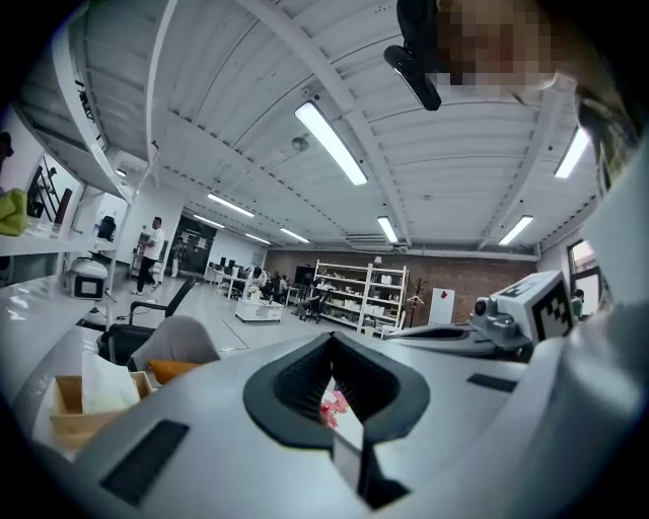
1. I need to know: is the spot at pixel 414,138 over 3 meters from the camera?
nope
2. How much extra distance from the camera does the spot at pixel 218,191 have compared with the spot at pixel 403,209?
Close to 0.62 meters.
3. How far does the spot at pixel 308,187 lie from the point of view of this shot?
Approximately 2.96 meters.
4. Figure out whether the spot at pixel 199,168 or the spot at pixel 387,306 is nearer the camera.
The spot at pixel 199,168 is nearer.
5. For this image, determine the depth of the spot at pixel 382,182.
I'd estimate 2.14 meters.
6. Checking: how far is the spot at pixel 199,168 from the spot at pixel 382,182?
Roughly 3.87 meters.
